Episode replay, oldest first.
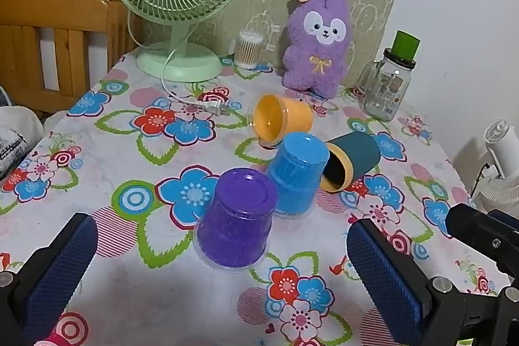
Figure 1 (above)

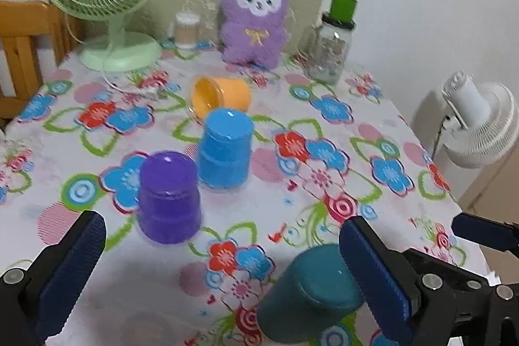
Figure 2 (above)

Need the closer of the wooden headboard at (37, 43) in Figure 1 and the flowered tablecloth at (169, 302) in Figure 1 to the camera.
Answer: flowered tablecloth
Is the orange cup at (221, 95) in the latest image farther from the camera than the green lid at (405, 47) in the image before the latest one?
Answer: no
